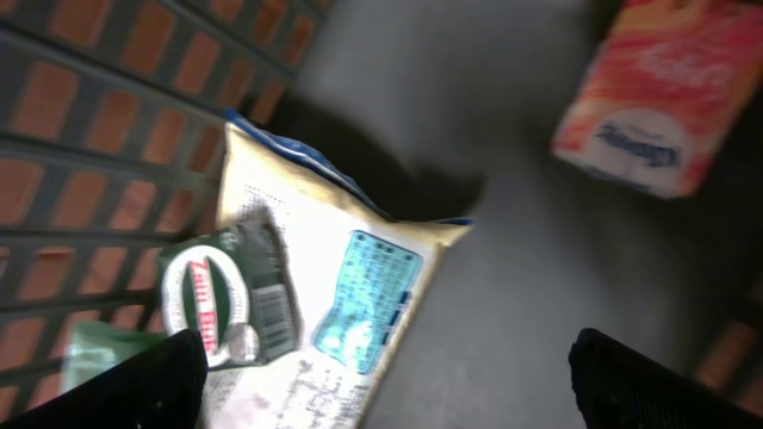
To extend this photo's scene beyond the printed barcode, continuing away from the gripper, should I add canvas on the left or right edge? left
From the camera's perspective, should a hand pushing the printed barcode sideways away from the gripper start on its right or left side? right
